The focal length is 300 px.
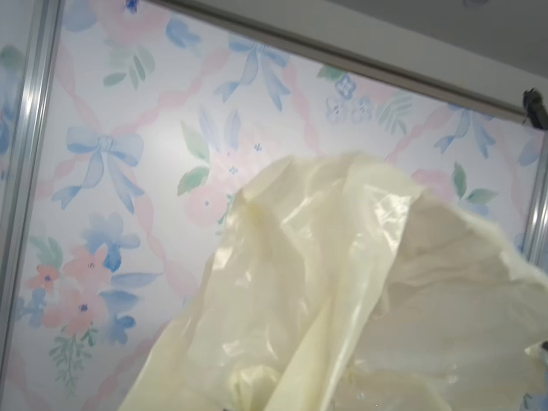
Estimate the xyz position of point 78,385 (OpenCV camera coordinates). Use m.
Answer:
(-0.402, 0.346, 0.554)

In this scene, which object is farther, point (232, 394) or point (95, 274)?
point (95, 274)

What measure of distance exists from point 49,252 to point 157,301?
0.224m

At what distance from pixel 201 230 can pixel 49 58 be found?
40.1 centimetres

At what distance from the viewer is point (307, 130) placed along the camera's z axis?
0.676 meters

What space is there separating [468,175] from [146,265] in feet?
2.632

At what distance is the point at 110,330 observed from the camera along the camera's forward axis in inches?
22.47

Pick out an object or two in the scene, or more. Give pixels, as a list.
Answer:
- plastic bag (385,215)

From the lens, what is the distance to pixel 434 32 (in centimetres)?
70.9

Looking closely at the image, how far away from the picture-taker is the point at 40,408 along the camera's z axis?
1.752ft

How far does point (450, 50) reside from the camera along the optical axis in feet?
2.451

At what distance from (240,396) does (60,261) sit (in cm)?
62.5

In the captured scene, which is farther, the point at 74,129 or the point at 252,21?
the point at 252,21

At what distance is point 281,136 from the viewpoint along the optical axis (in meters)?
0.661

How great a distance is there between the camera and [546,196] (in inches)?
32.76

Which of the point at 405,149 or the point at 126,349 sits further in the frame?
the point at 405,149

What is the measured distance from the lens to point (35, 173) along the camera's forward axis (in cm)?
52.7

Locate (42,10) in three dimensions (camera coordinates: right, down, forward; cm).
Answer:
(-39.9, -31.4, 50.0)
